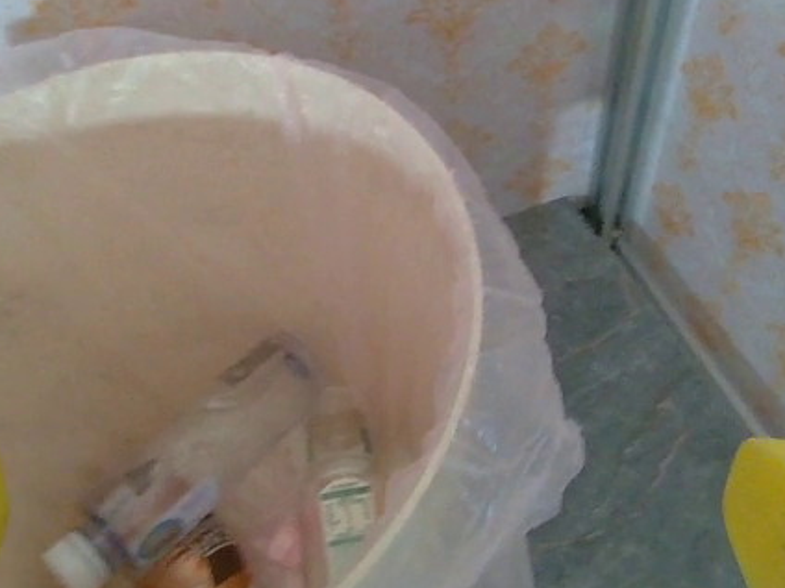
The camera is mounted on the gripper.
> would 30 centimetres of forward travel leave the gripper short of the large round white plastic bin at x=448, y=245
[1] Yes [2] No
2
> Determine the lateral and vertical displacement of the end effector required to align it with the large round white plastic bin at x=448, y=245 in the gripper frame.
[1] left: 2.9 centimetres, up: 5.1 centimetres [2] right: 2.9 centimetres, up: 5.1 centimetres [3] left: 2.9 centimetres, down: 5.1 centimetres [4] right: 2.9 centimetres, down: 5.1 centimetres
4
